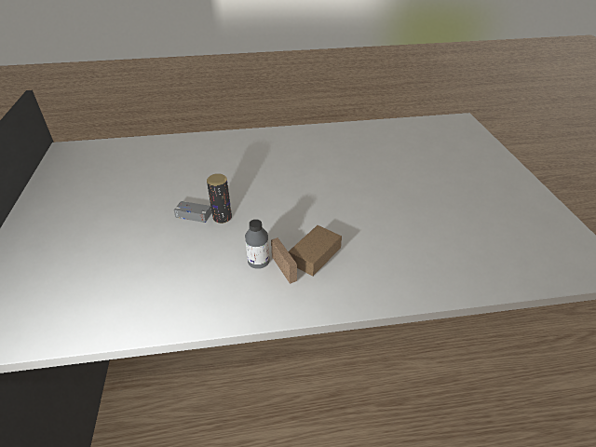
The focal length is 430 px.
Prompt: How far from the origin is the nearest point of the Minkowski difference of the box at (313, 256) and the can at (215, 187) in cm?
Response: 23.1 centimetres

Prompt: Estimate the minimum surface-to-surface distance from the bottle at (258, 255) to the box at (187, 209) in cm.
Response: 19.1 centimetres

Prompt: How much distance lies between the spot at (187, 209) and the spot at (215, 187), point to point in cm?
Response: 13.6 centimetres

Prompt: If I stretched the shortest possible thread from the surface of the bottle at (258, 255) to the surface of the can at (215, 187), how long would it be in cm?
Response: 15.1 centimetres

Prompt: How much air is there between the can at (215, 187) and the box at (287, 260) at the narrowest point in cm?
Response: 18.8 centimetres

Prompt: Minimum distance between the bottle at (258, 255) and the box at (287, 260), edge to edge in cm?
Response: 0.8 centimetres

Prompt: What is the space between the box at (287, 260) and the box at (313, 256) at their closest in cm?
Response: 0.8 centimetres

